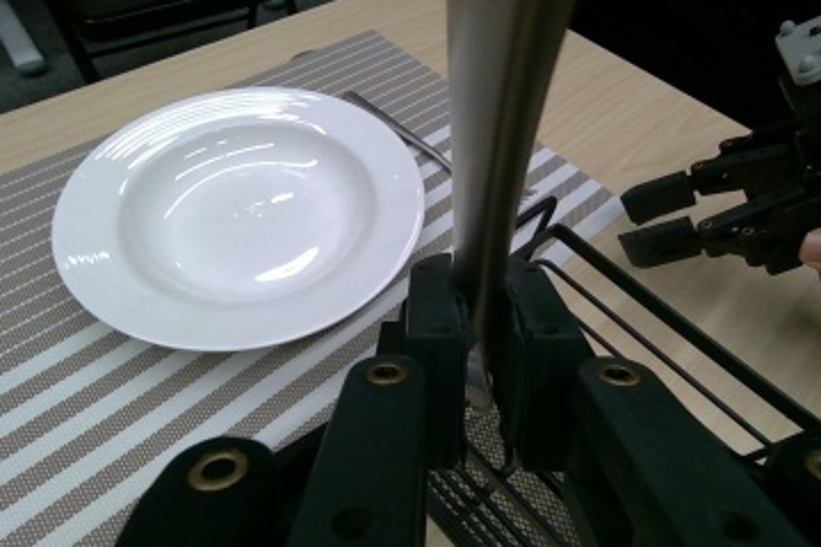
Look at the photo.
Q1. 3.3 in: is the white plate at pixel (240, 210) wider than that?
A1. Yes.

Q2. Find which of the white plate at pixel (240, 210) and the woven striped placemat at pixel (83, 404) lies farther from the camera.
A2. white plate

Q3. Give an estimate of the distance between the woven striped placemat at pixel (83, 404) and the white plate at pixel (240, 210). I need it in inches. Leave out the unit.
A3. 5.5

